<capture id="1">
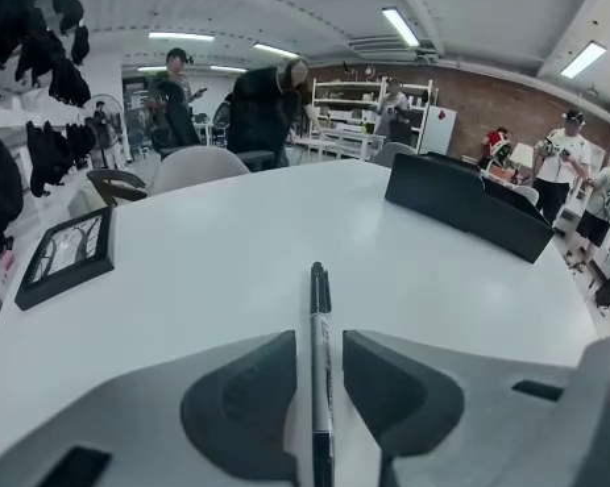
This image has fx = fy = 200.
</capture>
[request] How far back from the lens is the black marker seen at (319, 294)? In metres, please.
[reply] 0.13 metres
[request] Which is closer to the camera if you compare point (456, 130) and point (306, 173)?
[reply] Point (306, 173)
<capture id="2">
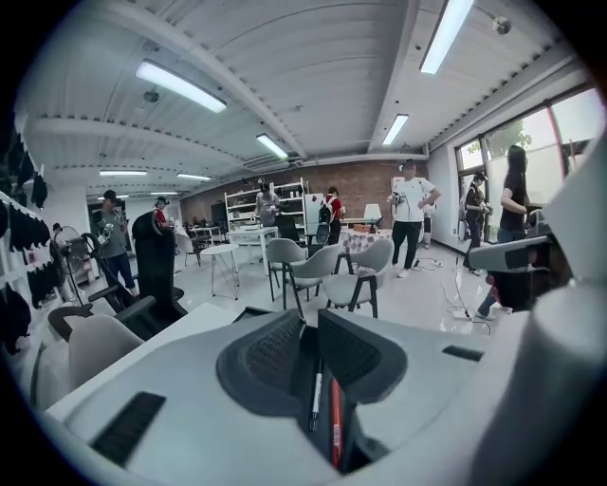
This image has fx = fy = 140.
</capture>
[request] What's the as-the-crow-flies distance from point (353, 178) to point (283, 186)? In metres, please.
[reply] 2.06 metres
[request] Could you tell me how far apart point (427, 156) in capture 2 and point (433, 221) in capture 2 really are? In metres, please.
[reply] 1.87 metres
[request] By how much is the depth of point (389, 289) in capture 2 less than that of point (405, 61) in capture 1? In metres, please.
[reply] 1.26 metres
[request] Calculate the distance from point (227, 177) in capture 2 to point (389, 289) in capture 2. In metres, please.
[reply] 5.30 metres
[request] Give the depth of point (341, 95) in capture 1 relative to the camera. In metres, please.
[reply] 3.82 metres
